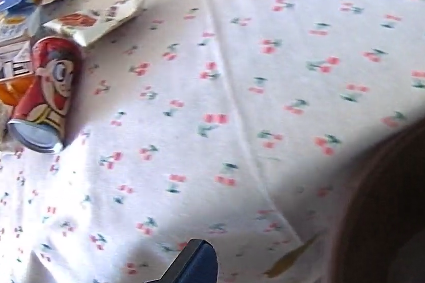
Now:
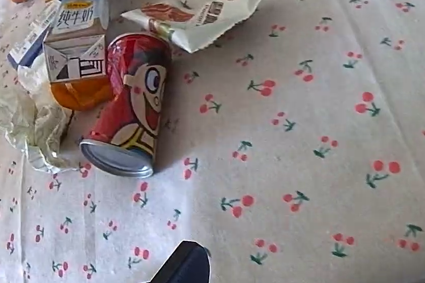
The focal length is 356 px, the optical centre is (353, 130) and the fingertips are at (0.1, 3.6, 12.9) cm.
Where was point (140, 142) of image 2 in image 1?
[48, 119]
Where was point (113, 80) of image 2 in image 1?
[34, 75]
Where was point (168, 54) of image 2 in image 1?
[77, 52]
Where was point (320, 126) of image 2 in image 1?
[173, 93]
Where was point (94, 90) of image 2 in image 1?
[26, 87]
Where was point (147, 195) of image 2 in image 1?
[59, 165]
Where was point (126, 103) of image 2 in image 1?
[38, 89]
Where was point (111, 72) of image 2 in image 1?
[33, 69]
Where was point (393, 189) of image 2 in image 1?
[219, 136]
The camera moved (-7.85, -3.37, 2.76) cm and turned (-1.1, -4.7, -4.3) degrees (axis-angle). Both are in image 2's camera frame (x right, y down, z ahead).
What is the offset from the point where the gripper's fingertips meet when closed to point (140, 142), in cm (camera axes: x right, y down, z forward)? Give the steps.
In image 1: (48, 119)
Lens distortion: too large to triangulate
Depth ≈ 17.7 cm
Right of the camera ≈ -12.2 cm
Down from the camera ≈ 0.6 cm
Offset = (right, down, depth) - fingertips = (-12.2, 0.6, 17.7) - (0.1, 3.6, 12.9) = (-12.3, -3.0, 4.8) cm
Would closing now pinch that exact spot? no
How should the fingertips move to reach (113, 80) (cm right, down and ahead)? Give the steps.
In image 1: (34, 75)
Lens distortion: too large to triangulate
Depth ≈ 18.4 cm
Right of the camera ≈ -14.9 cm
Down from the camera ≈ -3.1 cm
Offset = (right, down, depth) - fingertips = (-14.9, -3.1, 18.4) - (0.1, 3.6, 12.9) = (-15.0, -6.7, 5.5) cm
Would closing now pinch that exact spot? no
